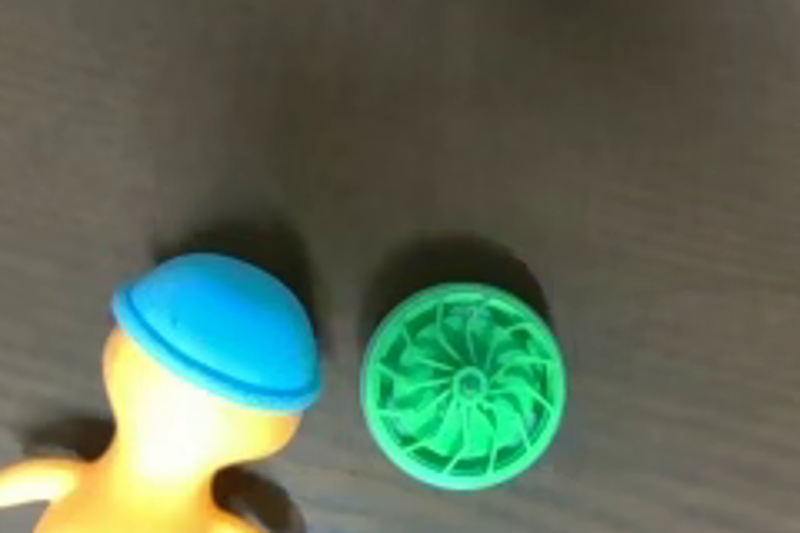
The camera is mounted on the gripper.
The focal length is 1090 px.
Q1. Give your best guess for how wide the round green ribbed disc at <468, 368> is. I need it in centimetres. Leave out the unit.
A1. 5.1

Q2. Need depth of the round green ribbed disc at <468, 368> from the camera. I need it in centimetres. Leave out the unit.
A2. 26.9

